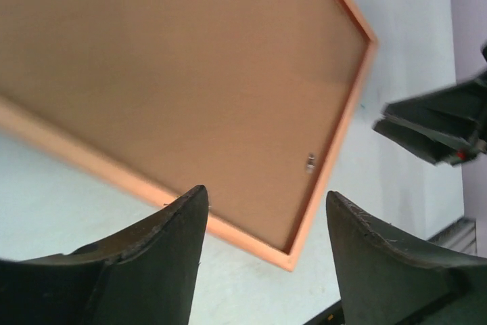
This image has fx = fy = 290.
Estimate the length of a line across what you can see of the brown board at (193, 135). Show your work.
True size ≈ 32.2 cm
Edges: (15, 135), (344, 135)
Apparent size = 344 - 15 = 329 px
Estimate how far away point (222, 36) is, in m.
0.272
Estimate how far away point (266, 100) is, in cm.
30.4
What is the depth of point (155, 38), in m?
0.234
